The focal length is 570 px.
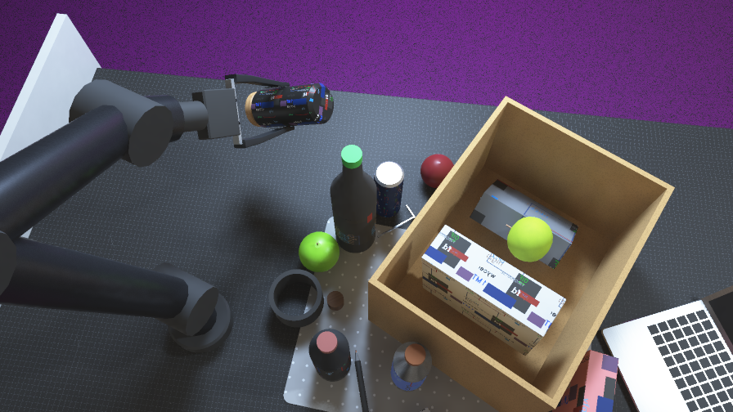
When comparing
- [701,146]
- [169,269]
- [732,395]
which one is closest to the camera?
[169,269]

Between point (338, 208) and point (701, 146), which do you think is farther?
point (701, 146)

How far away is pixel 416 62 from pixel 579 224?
1360 mm

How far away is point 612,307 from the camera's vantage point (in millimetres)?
1030

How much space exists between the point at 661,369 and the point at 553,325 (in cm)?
18.7

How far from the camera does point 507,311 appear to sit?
794 millimetres

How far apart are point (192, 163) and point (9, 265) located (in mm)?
715

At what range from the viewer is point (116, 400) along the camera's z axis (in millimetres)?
962

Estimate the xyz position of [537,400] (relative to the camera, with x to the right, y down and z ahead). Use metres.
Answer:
(0.229, 0.260, 0.762)

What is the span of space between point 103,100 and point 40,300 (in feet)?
0.84

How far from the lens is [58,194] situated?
1.799 ft

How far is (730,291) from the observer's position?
3.222ft

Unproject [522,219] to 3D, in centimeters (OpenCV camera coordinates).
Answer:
(25.9, 2.2, 94.7)

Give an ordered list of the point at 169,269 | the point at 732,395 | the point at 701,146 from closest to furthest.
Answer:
the point at 169,269, the point at 732,395, the point at 701,146

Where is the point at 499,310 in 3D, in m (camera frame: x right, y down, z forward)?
(0.188, 0.147, 0.806)

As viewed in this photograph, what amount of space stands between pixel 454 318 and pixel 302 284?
28.3 cm

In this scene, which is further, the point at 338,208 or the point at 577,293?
the point at 577,293

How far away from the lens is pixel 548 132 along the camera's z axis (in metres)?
0.95

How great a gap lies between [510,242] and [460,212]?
0.585 feet

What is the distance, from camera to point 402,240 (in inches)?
33.37

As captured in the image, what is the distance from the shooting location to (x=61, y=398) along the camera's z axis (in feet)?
3.16

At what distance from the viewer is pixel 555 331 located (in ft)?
3.30

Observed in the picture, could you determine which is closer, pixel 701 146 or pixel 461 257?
pixel 461 257
